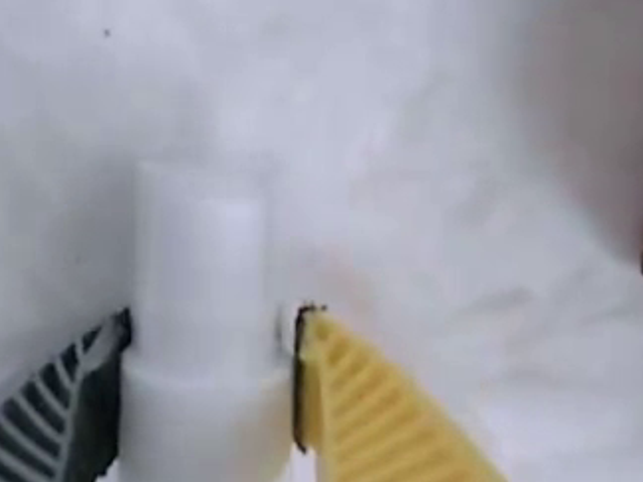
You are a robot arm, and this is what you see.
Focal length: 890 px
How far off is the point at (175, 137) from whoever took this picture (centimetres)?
12.3

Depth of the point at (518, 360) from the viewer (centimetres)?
14.2

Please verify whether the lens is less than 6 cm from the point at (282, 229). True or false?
False.

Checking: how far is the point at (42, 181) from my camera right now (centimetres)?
11.9

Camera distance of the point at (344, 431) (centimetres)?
10.1

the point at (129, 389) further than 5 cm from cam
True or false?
True.

